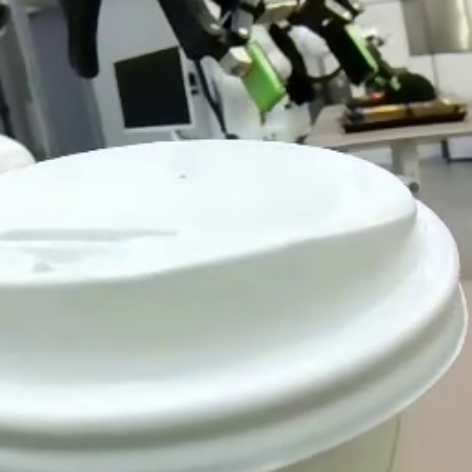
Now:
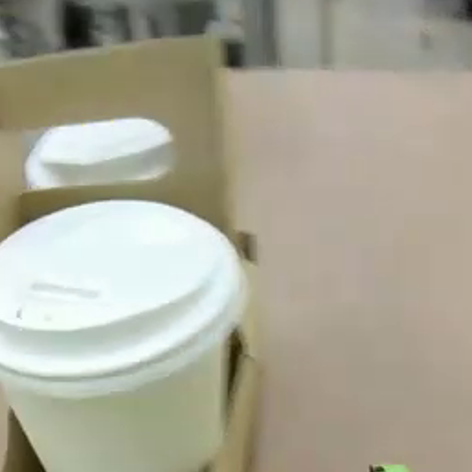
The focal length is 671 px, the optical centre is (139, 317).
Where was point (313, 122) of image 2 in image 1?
hidden
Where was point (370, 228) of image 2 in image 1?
[471, 461]
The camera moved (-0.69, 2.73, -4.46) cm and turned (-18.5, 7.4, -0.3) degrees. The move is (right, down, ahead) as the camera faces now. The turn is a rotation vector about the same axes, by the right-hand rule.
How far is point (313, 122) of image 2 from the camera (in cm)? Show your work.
Same point in image 1: hidden, so can't triangulate
Estimated depth ≈ 64.9 cm
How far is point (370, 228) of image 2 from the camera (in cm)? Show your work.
Same point in image 1: (471, 461)
Lens distortion: too large to triangulate
Estimated depth ≈ 49.2 cm
